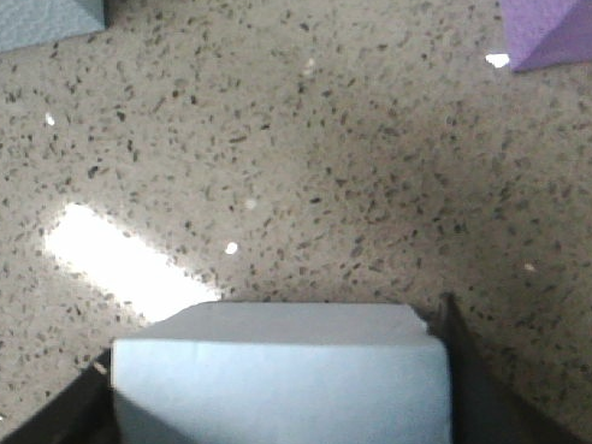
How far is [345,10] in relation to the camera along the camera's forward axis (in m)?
0.167

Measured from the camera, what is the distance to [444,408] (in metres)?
0.090

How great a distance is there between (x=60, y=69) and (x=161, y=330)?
103 mm

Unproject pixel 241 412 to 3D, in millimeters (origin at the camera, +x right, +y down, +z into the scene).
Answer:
(-8, 29, 90)

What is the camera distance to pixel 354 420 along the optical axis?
89mm

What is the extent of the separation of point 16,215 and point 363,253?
3.93 inches

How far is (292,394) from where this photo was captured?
0.089 m

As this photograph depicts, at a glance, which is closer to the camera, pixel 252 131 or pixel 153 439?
pixel 153 439

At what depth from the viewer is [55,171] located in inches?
6.64

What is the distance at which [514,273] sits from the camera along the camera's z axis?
159mm

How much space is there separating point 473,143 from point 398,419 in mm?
94

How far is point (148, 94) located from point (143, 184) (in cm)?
2.6

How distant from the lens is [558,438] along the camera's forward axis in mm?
80

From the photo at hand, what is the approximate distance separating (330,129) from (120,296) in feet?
0.246

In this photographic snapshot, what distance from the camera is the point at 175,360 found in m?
0.092

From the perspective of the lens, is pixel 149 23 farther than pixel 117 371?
Yes

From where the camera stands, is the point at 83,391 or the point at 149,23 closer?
the point at 83,391

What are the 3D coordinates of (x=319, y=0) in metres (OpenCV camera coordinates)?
(0.006, -0.062, 0.167)

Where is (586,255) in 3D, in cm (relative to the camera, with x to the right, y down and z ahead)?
(7.5, 0.9, 15.8)

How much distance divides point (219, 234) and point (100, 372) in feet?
0.231

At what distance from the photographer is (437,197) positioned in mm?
161
